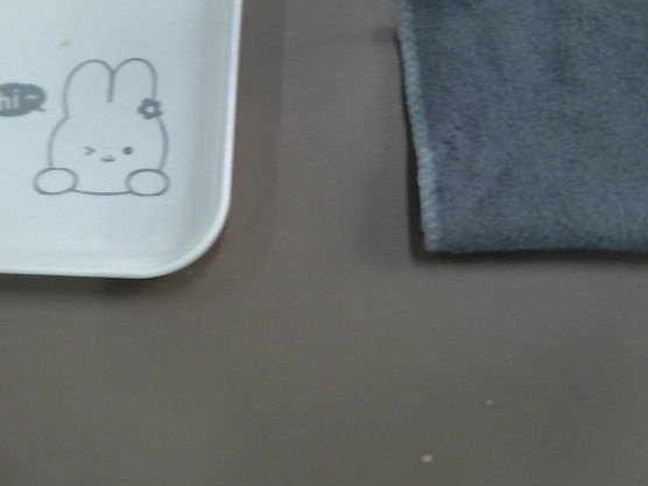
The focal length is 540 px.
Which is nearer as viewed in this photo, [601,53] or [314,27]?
[601,53]

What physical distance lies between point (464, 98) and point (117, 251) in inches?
6.15

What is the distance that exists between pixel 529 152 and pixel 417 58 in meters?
0.06

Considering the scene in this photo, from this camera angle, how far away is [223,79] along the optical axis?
23.0cm

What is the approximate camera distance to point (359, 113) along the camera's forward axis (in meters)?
0.23

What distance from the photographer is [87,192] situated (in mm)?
232

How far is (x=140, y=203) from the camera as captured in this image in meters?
0.23

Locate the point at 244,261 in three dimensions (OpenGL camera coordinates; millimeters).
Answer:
(-33, -8, -222)

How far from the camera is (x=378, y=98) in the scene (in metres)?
0.23

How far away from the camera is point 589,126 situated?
0.21 meters

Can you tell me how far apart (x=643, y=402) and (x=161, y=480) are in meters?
0.18

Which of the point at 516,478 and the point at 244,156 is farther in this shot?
the point at 244,156

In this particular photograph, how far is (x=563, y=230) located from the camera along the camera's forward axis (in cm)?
20.0

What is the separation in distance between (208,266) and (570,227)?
14.2 centimetres

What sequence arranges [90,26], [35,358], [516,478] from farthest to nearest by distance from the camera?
1. [90,26]
2. [35,358]
3. [516,478]

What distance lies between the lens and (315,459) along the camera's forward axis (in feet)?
0.68

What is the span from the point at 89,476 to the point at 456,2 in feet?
0.79

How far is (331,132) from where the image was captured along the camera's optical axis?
22.9 centimetres

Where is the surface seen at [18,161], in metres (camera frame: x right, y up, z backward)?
(-0.136, 0.036, -0.238)

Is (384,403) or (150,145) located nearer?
(384,403)

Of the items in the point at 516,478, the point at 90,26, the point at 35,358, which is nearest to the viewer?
the point at 516,478

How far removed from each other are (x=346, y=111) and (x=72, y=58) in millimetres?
128

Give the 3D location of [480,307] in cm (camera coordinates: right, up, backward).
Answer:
(6.1, -2.5, -21.1)
